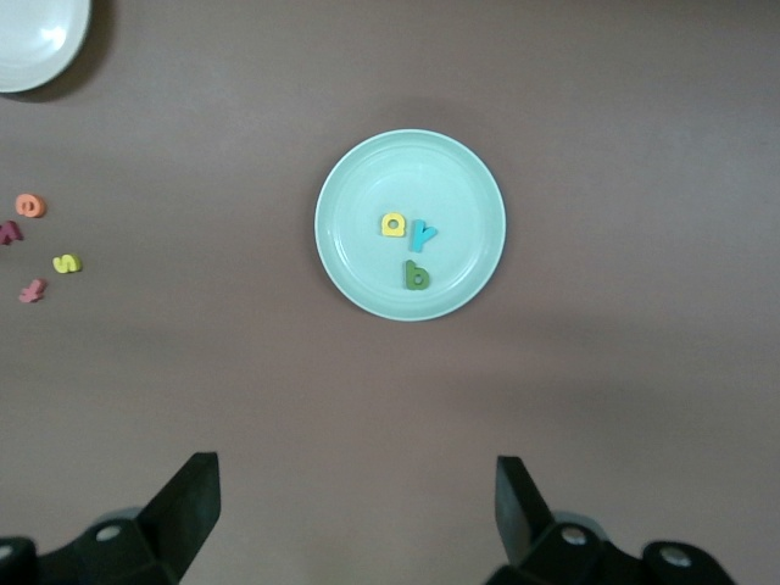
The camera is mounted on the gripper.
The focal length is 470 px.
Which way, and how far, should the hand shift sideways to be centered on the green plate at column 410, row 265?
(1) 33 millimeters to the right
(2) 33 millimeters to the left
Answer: (1) 33 millimeters to the right
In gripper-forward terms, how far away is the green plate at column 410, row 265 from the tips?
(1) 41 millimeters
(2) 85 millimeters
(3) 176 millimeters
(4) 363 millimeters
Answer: (4) 363 millimeters
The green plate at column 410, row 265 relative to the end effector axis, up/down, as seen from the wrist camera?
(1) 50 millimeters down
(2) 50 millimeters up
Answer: (2) 50 millimeters up
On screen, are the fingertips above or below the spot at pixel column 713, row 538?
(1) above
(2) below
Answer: (1) above
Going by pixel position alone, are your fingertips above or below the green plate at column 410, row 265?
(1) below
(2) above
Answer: (1) below
